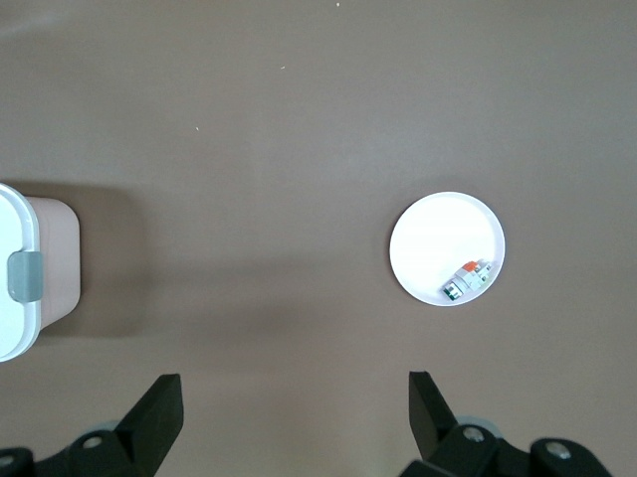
How far is point <507, 98> from me, looking through this camera, in centimetres? Roughly is fine. Answer in JSON. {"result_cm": 61}
What is the depth value of point <468, 348>, in centimetres? Roughly is fine. Answer in JSON. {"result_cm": 65}
Can you tell how far point <77, 120> is from the camera, in centimetres? Roughly is fine. Answer in JSON. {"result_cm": 61}
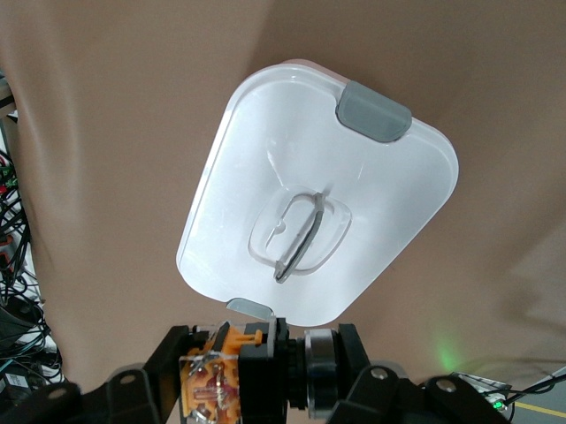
How far is point <197, 39> from me, looking through this camera, in centimetres? Roughly is fine. Answer in JSON. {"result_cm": 41}
What is the depth value of point <240, 369>, in centimetres? Roughly is fine. Answer in JSON. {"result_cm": 13}
Can you tell how far point <72, 258> is from the camera, in centimetres? Roughly is fine. Answer in JSON. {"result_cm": 67}
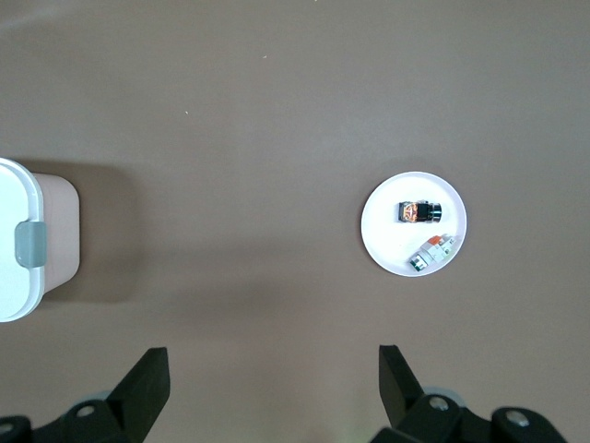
How far is point <181, 190> from me, looking through this camera, in centimetres? Roughly is fine. Answer in JSON. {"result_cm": 64}
What is the depth value of point <426, 302>, in centimetres? Roughly is fine. Answer in JSON. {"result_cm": 66}
Can you tell how far point <439, 108> is from the camera, in centimetres? Roughly is fine. Answer in JSON. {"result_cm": 62}
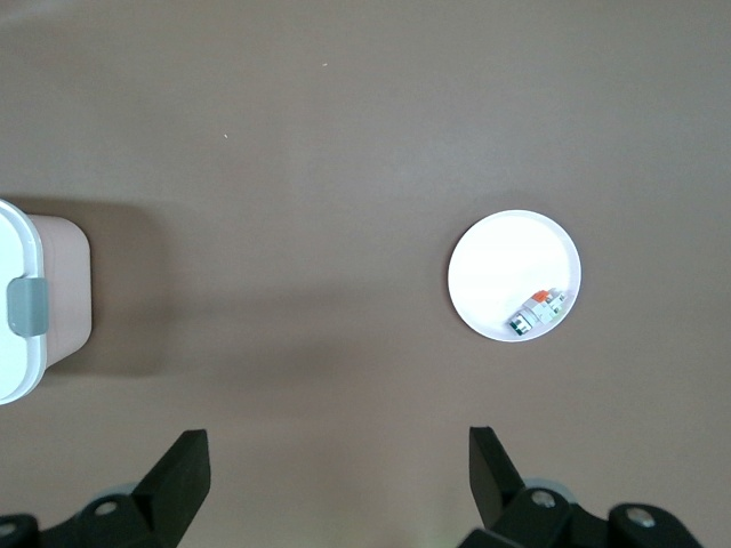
How far is point <367, 134> from me, looking through this camera, in centimetres? Roughly is fine. Answer in JSON. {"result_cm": 61}
What is the depth value of point <147, 384>, in centimetres? Roughly is fine. Answer in JSON. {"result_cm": 65}
Can you tell how far point <276, 179> is from the camera, in centimetres? Roughly is fine. Answer in JSON. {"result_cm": 62}
